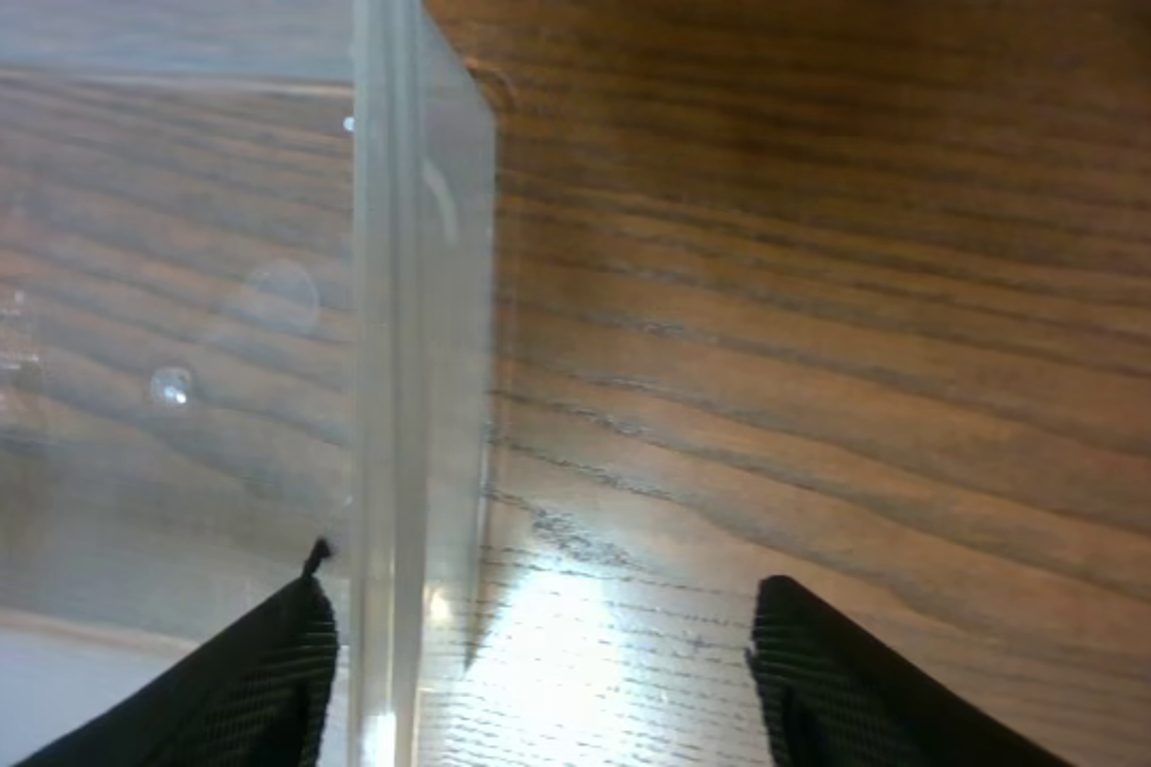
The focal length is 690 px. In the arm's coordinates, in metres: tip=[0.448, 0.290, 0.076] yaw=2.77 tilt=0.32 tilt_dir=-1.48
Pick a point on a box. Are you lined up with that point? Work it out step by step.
Box: pixel (177, 177)
Where the gripper would land: (587, 470)
Error right in the picture ≈ -0.107 m
Error up in the picture ≈ 0.074 m
Picture right, in the arm's axes = (cos(yaw), sin(yaw)) = (cos(2.77), sin(2.77)) = (-0.932, 0.363)
Picture up, in the arm's axes = (-sin(yaw), cos(yaw)) = (-0.363, -0.932)
Move = error right · picture right + error up · picture up = -0.107 · (-0.932, 0.363) + 0.074 · (-0.363, -0.932) = (0.073, -0.108) m
New position = tip + move = (0.448, 0.290) + (0.073, -0.108) = (0.521, 0.182) m
Distance to move = √(0.073² + (-0.108)²) = 0.130 m
Lined up (within 0.02 m)? 0.130 ≥ 0.02, so no
